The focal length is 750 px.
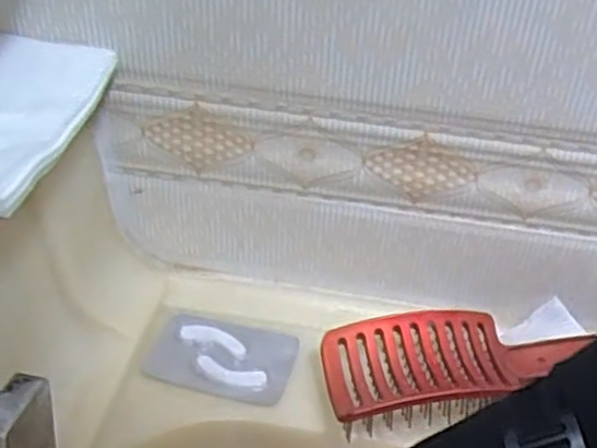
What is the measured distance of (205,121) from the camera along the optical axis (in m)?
0.484

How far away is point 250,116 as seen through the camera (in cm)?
47.7

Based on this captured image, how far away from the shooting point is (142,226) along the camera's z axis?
0.541 metres

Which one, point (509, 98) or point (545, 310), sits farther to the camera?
point (545, 310)

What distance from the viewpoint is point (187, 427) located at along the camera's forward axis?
0.470 meters

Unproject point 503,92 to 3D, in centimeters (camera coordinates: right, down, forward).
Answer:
(12.4, -7.9, 44.2)

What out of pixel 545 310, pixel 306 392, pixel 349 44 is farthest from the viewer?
pixel 545 310

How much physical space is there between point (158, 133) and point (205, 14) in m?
0.093

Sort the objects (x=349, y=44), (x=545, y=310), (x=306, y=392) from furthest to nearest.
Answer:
1. (x=545, y=310)
2. (x=306, y=392)
3. (x=349, y=44)

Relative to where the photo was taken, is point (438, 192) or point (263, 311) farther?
point (263, 311)

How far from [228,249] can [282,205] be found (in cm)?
5.9

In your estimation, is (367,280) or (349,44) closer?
(349,44)

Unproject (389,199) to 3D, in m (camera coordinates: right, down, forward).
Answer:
(0.061, -0.017, 0.499)

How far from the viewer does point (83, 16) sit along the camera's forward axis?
0.451 m

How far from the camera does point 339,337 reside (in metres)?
0.482

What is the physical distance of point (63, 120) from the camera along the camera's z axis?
41.1 centimetres

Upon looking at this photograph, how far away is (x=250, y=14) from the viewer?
0.431 m

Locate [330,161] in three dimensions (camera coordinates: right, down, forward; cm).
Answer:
(2.1, -4.1, 48.9)

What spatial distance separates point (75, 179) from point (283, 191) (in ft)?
0.453

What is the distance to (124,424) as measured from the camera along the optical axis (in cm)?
46.1

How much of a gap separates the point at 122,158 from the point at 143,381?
0.486ft

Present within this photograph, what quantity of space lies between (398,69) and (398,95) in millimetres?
18

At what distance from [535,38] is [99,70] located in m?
0.255
